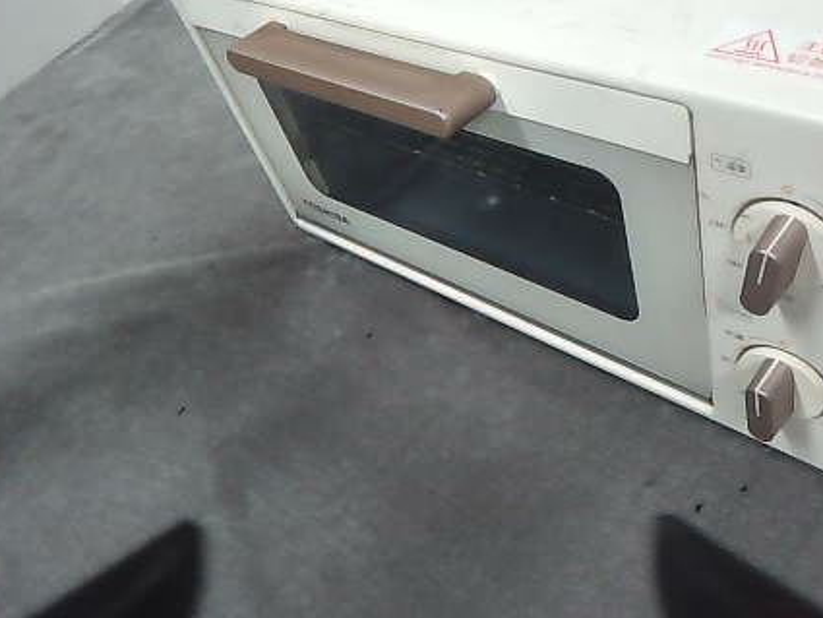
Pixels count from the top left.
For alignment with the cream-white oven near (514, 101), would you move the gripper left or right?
Right for the cream-white oven near (514, 101).
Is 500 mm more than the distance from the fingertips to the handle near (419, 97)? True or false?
true
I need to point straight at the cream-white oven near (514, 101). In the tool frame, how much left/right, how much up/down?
Move the gripper 33 mm to the right and 36 mm up.
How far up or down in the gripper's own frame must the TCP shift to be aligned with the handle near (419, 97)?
The up/down move of the end effector in its own frame that lines it up with the handle near (419, 97) is 38 mm up.
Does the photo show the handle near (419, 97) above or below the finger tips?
The handle near (419, 97) appears above the finger tips in the photo.
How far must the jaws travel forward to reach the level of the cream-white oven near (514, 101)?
Roughly 227 mm ahead of the tips.
